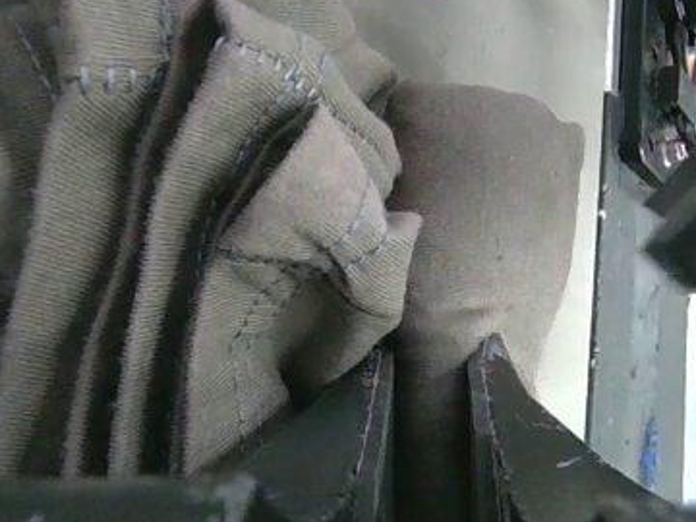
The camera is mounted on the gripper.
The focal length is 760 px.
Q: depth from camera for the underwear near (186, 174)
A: Around 9.0 cm
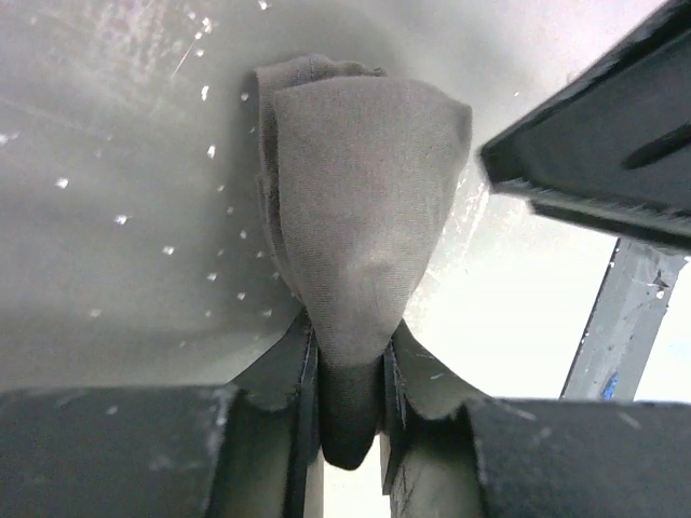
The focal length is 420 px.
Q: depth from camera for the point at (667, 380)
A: Around 39.9 cm
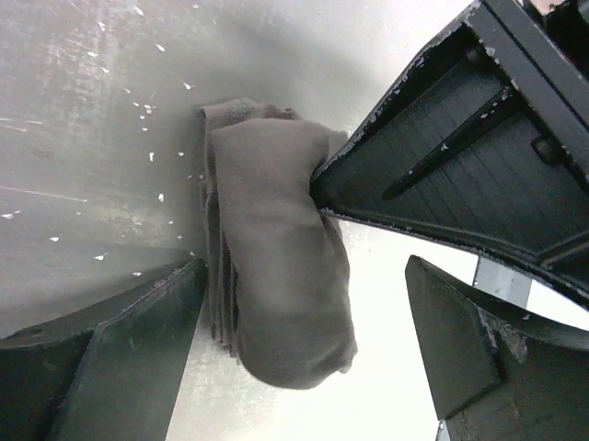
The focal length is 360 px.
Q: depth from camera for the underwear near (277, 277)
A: Around 12.2 cm
